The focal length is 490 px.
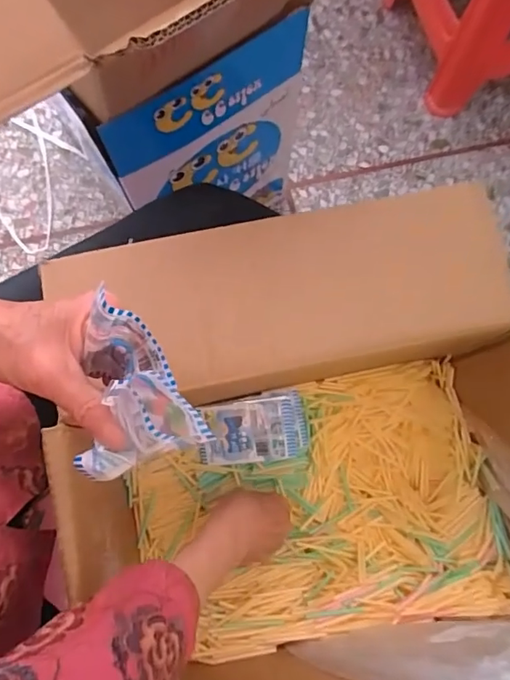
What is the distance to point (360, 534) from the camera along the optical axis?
557mm

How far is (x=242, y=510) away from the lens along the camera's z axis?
46.0cm

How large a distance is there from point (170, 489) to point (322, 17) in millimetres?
1165

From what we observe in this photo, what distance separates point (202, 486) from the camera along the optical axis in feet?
1.883

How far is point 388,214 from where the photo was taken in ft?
1.330

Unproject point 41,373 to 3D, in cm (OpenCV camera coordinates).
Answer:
(-11.4, 1.8, 26.4)

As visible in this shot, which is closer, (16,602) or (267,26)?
(16,602)

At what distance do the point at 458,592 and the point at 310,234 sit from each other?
371 millimetres

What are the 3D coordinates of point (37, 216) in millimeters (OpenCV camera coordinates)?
(-474, -269, 1080)

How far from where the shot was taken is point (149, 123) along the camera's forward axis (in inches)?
23.78

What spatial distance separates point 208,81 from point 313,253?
0.318m

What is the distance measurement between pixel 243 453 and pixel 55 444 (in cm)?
22.6

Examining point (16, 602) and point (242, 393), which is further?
point (242, 393)

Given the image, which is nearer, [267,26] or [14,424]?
[14,424]

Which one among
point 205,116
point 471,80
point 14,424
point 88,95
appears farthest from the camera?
point 471,80

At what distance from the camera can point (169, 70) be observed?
536mm

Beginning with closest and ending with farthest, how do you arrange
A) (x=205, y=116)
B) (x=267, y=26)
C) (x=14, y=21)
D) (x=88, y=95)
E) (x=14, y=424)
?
(x=14, y=21), (x=14, y=424), (x=88, y=95), (x=267, y=26), (x=205, y=116)

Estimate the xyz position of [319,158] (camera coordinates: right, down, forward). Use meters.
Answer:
(0.145, -0.405, 1.104)

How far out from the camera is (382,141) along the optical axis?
3.647ft

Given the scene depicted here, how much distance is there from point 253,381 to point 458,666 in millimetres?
317

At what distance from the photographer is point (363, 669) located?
1.365 feet

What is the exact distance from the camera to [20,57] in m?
0.373

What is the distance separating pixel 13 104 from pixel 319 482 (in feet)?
1.582
